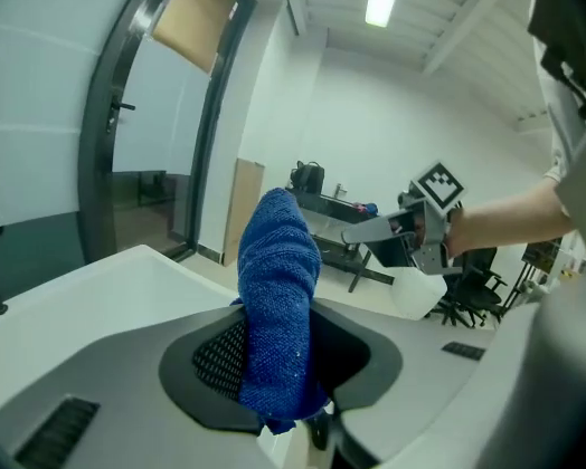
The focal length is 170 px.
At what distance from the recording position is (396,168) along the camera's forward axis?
1.691 metres

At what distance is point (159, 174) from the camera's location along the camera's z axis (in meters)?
0.895

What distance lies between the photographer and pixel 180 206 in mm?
1197

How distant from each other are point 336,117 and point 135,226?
213.8 centimetres

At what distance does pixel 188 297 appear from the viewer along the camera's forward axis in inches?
19.37

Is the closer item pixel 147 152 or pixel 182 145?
pixel 147 152

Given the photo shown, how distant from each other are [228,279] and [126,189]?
1.026 m

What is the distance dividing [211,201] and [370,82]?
2.197m

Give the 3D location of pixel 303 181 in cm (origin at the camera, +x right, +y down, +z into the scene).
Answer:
(10.1, -48.2, 148.6)

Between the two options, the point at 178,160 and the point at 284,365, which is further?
the point at 178,160

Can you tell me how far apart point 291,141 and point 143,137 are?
4.513ft

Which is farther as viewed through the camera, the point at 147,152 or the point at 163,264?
the point at 147,152

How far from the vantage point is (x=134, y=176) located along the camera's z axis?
2.364 ft

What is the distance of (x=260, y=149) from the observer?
1.502 metres

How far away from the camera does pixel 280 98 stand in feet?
4.934

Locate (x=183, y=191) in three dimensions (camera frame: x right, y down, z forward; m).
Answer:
(-0.885, -0.346, 1.178)

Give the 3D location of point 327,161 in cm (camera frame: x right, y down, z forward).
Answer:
(39.6, -82.1, 179.4)

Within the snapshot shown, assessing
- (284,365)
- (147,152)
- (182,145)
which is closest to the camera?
(284,365)

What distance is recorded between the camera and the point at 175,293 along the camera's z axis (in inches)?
19.64

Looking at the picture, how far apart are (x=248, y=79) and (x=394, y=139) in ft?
5.303

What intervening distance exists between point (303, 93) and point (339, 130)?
0.566 metres

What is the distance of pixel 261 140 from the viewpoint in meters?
1.455

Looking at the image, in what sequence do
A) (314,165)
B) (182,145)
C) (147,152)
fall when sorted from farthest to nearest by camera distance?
(314,165)
(182,145)
(147,152)
